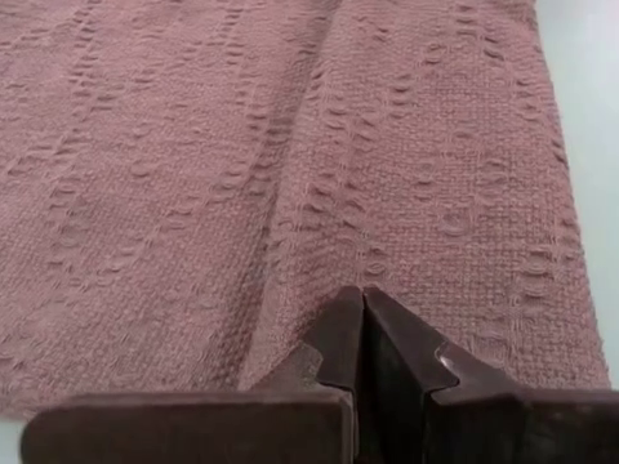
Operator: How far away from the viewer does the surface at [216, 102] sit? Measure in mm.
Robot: about 171 mm
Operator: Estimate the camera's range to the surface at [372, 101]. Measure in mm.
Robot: about 155 mm
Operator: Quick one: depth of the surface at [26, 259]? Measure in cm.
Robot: about 13.5 cm
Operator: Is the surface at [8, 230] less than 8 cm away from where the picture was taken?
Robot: nope
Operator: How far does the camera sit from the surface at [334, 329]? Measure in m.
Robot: about 0.080 m
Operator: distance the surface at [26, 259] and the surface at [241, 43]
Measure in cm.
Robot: about 12.5 cm
